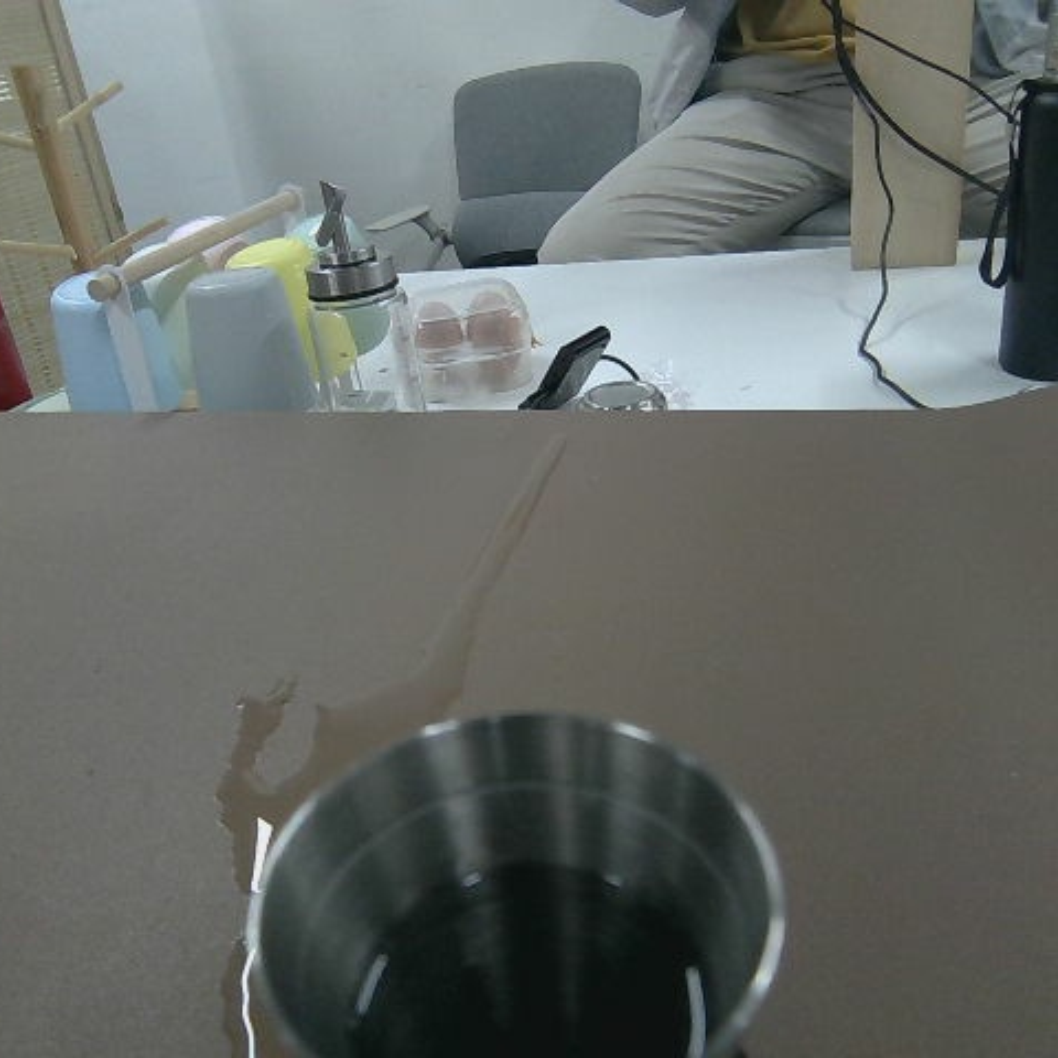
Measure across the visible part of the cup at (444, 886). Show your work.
Actual size: about 4.9 cm
Edges: (261, 886), (781, 886)
Size in the image = 781 - 261 = 520 px
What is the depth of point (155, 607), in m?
0.385
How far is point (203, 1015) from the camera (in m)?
0.222
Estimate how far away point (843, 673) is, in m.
0.292
